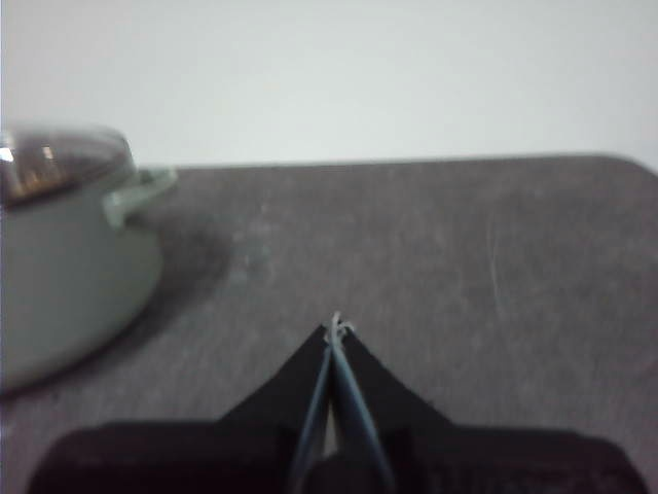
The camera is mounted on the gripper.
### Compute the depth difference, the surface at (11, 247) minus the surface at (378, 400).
Roughly 18.1 cm

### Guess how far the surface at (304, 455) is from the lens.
Roughly 8.5 cm

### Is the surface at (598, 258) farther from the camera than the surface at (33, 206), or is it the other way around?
The surface at (598, 258)

